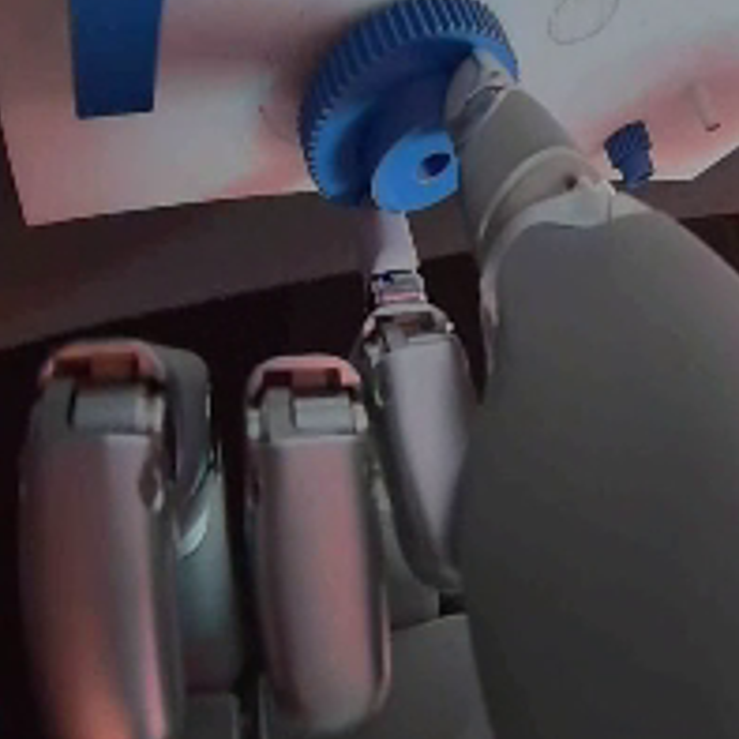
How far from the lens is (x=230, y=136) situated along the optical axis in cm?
12.8

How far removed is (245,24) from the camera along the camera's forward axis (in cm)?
9.5

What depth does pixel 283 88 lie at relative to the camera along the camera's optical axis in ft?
0.385

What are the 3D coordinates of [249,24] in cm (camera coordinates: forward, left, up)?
(9.5, 2.7, 5.5)

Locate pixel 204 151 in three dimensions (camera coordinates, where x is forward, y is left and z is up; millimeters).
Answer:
(130, 46, 45)

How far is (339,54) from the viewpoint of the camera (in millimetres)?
107

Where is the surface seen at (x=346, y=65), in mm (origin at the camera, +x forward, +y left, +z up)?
(106, 7, 53)

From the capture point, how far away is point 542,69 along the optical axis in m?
0.139

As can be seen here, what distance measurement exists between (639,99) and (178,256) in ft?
0.622

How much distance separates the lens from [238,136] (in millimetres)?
129

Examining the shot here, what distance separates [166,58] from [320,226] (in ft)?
0.392

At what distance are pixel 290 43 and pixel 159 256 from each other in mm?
101

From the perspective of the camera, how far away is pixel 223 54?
101 mm

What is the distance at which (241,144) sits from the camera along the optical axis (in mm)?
132

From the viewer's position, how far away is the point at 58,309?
0.186 meters

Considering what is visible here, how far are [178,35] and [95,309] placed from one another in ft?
0.439
